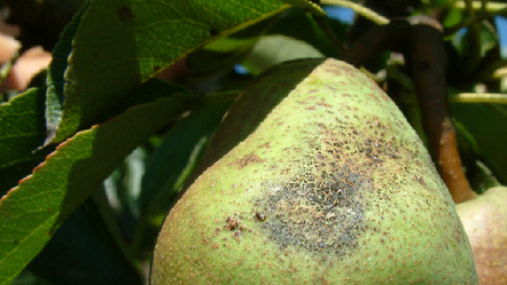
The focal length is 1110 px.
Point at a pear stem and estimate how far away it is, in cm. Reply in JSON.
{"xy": [426, 89], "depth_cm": 25.5}
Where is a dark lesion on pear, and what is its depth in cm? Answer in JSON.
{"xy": [317, 212], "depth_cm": 19.4}
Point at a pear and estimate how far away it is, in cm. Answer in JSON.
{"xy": [316, 266], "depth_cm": 18.9}
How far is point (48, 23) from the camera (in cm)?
29.7
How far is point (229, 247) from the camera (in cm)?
19.2
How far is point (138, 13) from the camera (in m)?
0.22
